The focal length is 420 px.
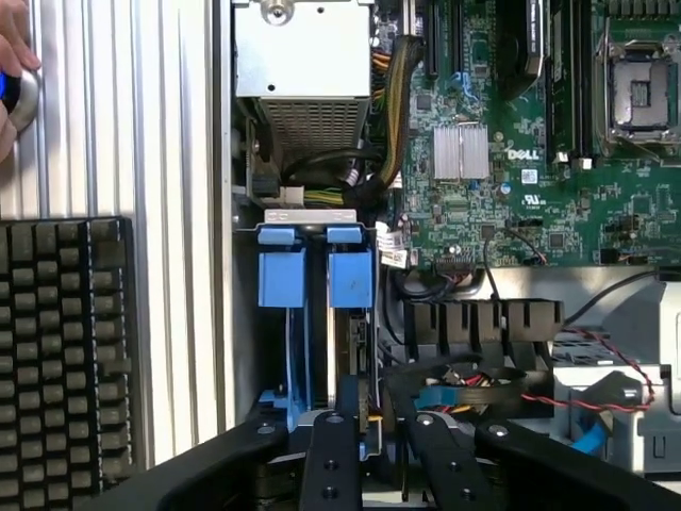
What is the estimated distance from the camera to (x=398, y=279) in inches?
13.53

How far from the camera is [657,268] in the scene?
35.5 cm

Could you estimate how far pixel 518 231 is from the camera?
1.137 ft

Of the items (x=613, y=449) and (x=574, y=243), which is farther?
(x=574, y=243)

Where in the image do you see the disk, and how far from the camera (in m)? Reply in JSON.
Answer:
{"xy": [349, 282], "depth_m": 0.205}

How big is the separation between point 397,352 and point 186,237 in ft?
0.691

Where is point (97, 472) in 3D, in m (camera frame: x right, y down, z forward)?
(-0.191, 0.167, 0.327)

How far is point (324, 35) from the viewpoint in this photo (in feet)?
0.637

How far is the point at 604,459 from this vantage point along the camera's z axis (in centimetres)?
22.5

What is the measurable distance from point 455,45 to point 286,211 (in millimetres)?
234

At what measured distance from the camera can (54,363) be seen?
1.063 ft

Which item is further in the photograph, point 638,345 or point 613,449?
point 638,345

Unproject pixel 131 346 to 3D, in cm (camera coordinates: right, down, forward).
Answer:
(-17.4, 7.2, 34.6)

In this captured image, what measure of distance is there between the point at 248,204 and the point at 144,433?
251mm

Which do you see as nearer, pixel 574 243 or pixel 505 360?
pixel 505 360

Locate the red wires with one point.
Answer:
(604,407)

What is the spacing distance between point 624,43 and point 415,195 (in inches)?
8.59

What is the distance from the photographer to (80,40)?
1.179 feet

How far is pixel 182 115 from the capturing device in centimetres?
36.3
